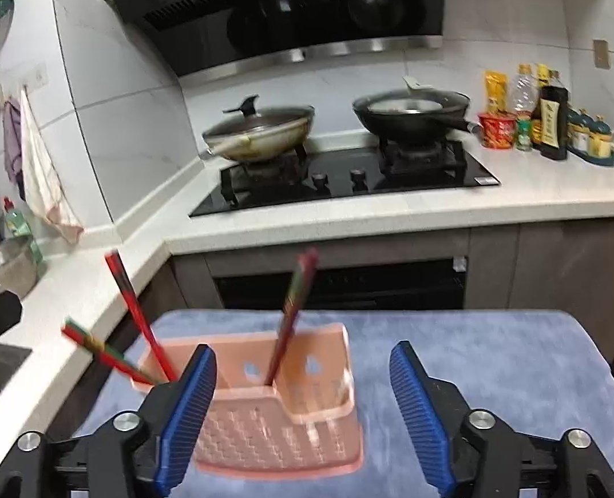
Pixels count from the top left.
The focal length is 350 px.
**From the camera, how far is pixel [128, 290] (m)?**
0.293

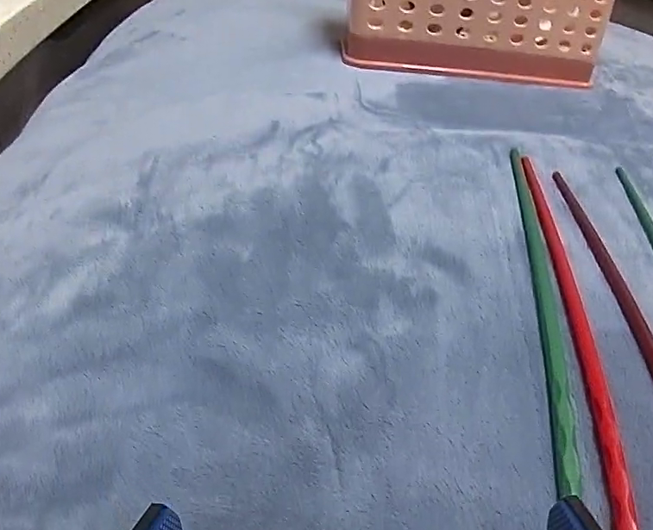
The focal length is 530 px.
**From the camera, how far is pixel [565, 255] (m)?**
0.210

